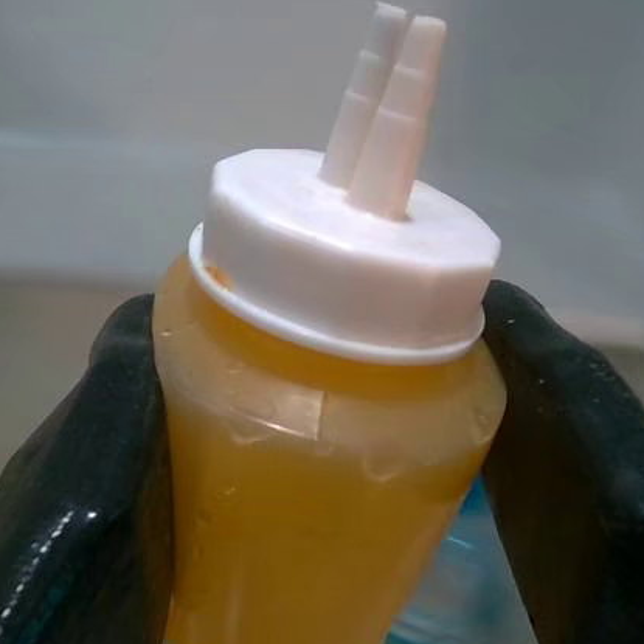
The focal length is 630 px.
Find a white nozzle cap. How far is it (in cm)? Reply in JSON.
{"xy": [342, 256], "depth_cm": 5.8}
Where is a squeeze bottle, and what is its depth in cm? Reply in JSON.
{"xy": [334, 393], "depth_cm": 6.2}
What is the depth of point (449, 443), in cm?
6.6
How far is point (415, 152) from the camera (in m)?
0.06
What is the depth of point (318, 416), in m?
0.06
